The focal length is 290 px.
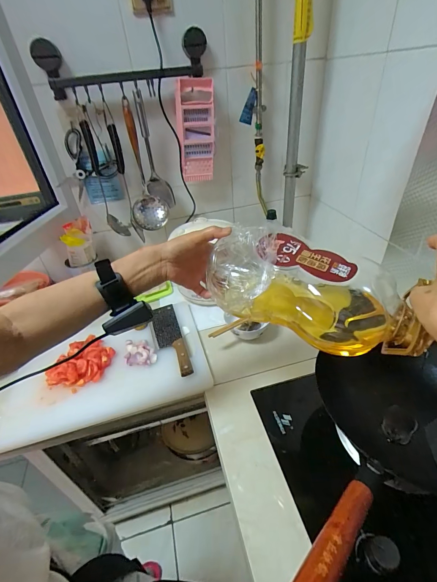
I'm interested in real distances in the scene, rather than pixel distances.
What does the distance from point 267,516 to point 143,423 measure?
0.602 m

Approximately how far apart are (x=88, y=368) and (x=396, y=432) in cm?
67.8

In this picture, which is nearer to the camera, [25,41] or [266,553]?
[266,553]

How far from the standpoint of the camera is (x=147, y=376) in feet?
2.387

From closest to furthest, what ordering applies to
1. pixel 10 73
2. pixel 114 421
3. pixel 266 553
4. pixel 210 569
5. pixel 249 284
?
pixel 249 284 → pixel 266 553 → pixel 114 421 → pixel 10 73 → pixel 210 569

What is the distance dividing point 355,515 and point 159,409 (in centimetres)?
45.5

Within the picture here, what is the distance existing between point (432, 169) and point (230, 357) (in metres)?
0.947

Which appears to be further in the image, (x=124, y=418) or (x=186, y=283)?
(x=124, y=418)

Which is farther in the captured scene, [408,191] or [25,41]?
[408,191]

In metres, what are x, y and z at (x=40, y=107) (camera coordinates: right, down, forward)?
(-0.497, -0.512, 0.806)

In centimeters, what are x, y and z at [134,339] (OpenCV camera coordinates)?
(-23.6, 13.6, 81.3)

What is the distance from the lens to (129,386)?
0.714m

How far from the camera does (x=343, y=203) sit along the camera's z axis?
1.083m

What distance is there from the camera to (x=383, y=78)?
2.317ft

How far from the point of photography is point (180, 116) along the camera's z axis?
83.2cm

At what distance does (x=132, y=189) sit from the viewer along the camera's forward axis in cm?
97.2

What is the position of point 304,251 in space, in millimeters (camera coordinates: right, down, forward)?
(118, -54, 399)

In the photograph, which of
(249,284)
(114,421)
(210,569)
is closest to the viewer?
(249,284)

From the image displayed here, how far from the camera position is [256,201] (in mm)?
1045

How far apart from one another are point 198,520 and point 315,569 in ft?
3.532

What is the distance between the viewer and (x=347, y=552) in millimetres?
298

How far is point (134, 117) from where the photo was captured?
31.95 inches

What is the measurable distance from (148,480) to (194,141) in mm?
1286
